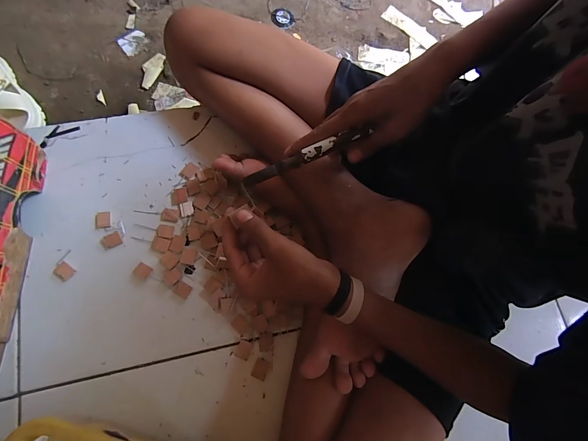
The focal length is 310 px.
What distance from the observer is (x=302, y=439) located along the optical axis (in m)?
0.366

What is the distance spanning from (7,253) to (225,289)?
0.289 metres

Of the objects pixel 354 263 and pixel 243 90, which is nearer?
pixel 354 263

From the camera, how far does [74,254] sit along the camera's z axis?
0.458 metres

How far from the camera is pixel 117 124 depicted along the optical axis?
52.1 centimetres

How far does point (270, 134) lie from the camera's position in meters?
0.449

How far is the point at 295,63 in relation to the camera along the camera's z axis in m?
0.440

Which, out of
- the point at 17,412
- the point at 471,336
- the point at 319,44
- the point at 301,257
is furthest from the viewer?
the point at 319,44

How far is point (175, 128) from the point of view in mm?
529

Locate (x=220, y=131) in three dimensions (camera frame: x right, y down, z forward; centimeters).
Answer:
(-12.5, -15.1, 53.3)

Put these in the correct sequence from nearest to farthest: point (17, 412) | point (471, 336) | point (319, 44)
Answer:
1. point (471, 336)
2. point (17, 412)
3. point (319, 44)

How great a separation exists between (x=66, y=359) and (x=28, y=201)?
0.244 meters

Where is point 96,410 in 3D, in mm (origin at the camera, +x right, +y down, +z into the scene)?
(-259, 250, 412)

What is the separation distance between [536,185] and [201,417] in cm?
46.5

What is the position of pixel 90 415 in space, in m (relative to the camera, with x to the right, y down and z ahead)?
(-0.266, 0.255, 0.410)

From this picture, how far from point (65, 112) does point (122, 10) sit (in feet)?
1.003

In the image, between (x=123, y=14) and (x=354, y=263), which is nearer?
(x=354, y=263)

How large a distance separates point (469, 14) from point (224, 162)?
728 millimetres

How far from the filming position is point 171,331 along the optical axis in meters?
0.445

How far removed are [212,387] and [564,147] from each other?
46.7 centimetres

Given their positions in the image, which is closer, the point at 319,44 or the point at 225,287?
the point at 225,287

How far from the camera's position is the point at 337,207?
1.308 ft

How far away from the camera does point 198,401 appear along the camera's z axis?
16.70 inches
